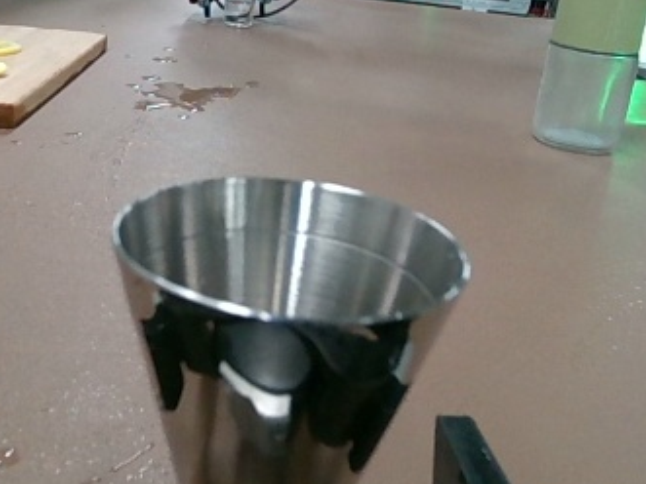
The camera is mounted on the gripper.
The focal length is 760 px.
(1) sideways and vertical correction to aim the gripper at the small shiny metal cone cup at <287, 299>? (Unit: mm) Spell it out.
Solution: right fourteen millimetres, up forty-two millimetres
